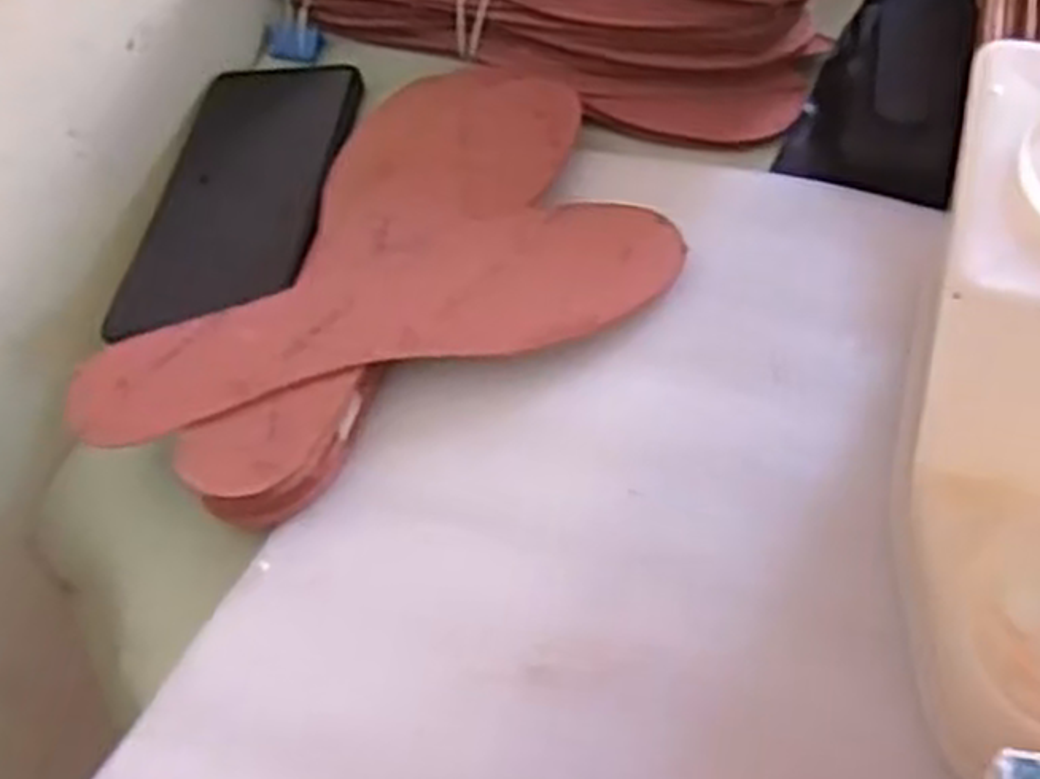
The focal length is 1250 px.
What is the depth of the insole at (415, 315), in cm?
48.3
